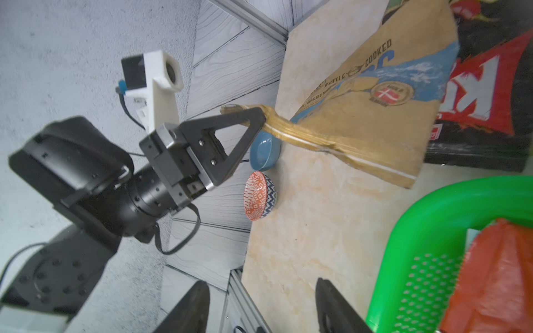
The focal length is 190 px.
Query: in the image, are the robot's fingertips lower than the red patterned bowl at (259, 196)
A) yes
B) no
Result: A)
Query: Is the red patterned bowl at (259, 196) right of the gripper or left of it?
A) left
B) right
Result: A)
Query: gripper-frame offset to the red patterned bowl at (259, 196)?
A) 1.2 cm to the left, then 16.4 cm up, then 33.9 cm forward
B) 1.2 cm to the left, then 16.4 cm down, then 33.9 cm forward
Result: B)
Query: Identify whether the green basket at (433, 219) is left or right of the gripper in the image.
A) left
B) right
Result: B)
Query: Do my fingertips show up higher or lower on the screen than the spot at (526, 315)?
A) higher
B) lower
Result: A)
